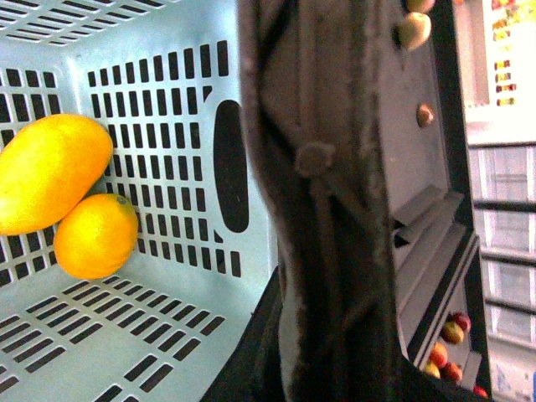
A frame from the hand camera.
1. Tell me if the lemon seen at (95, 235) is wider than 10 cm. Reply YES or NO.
NO.
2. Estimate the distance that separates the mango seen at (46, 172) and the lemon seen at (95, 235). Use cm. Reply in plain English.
It's about 6.4 cm.
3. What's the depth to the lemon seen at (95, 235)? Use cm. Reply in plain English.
That's 28.2 cm.
